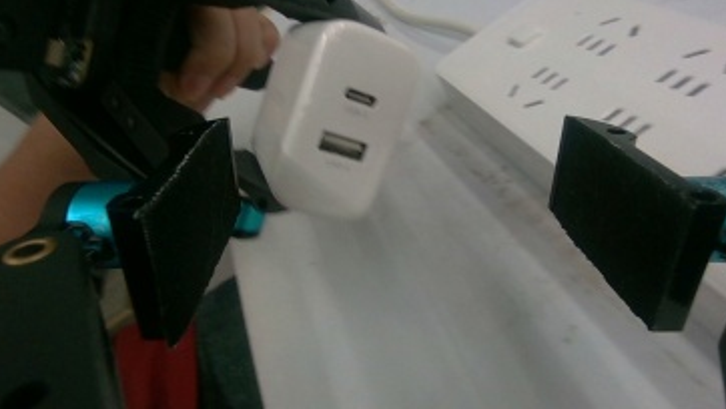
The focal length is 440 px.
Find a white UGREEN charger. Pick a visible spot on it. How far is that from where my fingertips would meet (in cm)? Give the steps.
Where the fingertips would meet: pixel (394, 193), depth: about 11.2 cm
White UGREEN charger: pixel (343, 77), depth: about 12.6 cm
Ahead = object depth - fingertip depth = 12.6 - 11.2 = 1.4 cm
Right of the fingertips: about -1.4 cm
Down from the fingertips: about -3.3 cm
Distance = sqrt(ahead^2 + right^2 + down^2) = sqrt(1.4^2 + (-1.4)^2 + (-3.3)^2) = 3.8 cm
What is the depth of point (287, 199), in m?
0.131
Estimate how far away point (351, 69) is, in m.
0.126
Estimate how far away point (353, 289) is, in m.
0.210
